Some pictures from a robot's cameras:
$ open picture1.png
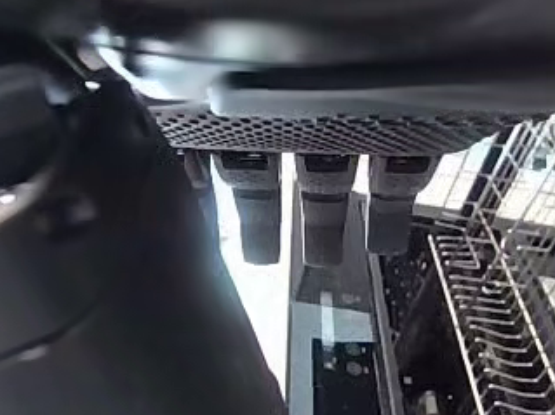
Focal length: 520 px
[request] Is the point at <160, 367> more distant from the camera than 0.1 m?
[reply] No.
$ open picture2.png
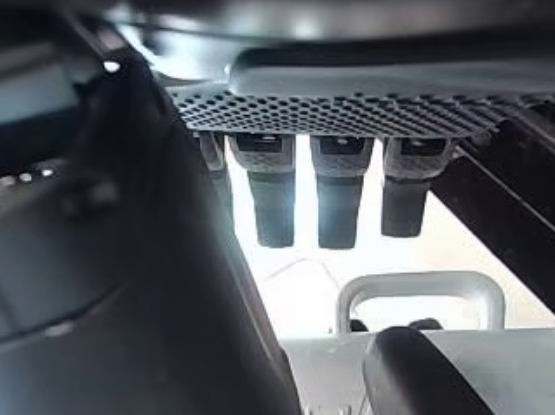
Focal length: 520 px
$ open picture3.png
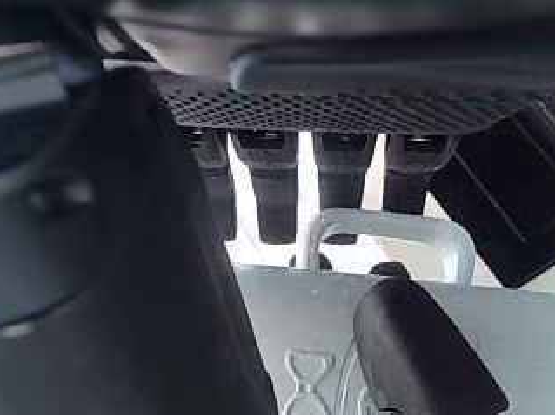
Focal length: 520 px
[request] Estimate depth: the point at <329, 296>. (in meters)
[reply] It's roughly 0.127 m from the lens.
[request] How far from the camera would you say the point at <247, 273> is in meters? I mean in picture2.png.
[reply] Around 0.076 m.
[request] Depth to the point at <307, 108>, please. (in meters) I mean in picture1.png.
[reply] It's roughly 0.069 m from the lens.
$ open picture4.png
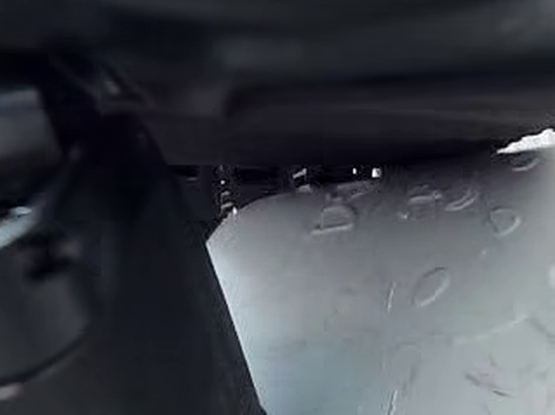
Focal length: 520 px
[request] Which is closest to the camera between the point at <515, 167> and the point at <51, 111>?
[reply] Should be the point at <51, 111>.
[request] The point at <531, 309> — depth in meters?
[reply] That's 0.077 m.
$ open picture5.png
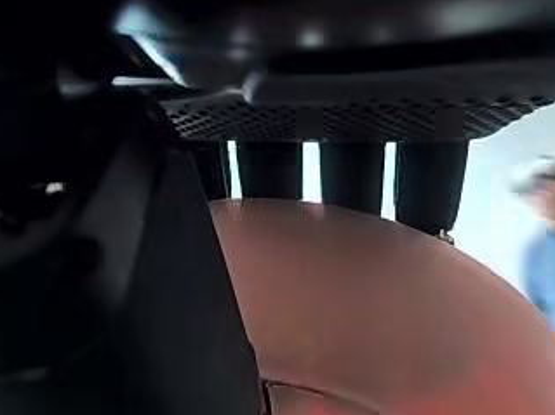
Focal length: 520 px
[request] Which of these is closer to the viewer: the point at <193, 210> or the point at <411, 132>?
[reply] Should be the point at <193, 210>.
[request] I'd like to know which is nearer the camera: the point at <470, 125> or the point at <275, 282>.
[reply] I'd say the point at <470, 125>.
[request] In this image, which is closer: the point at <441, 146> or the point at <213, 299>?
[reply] The point at <213, 299> is closer to the camera.
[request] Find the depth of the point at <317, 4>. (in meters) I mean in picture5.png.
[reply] That's 0.048 m.
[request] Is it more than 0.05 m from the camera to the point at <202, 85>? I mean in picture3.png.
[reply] Yes.
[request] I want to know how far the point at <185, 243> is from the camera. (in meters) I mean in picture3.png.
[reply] Its depth is about 0.063 m.
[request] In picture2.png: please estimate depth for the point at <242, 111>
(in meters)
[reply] Roughly 0.085 m.
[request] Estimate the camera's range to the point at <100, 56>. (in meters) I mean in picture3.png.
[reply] Maybe 0.055 m.
